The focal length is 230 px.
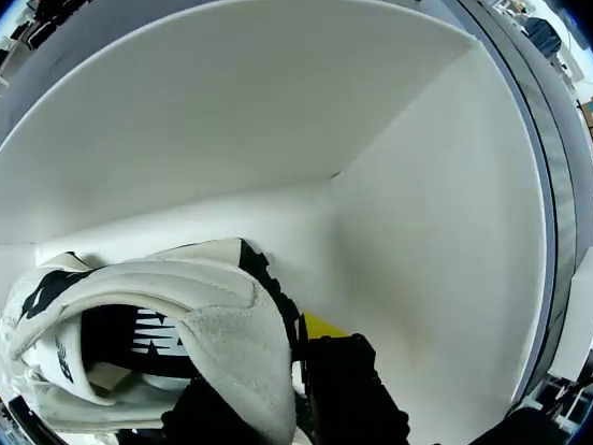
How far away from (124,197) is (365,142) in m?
0.131

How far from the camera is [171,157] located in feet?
0.243

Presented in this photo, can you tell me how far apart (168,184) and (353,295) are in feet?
0.470

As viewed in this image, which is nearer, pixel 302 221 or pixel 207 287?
pixel 207 287

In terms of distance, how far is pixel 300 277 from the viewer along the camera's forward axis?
0.161 meters

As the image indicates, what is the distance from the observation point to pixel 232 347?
6.5 cm

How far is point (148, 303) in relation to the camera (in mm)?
68

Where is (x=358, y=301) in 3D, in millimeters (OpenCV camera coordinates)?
(45, 56, 152)

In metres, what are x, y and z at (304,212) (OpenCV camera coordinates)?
(0.006, -0.007, 0.164)

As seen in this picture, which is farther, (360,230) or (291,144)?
(360,230)

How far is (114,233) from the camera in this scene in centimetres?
15.2

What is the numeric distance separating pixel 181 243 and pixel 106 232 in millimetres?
82

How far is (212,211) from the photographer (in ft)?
0.520

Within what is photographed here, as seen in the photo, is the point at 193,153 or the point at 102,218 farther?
the point at 102,218

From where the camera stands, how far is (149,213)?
151mm

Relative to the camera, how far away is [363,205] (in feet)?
0.403

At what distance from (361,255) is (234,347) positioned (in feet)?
0.316

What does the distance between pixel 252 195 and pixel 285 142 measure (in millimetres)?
80

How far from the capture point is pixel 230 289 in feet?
0.274

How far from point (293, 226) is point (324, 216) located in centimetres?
2.4

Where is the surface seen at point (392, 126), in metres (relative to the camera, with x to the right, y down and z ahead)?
(0.037, -0.037, 0.076)
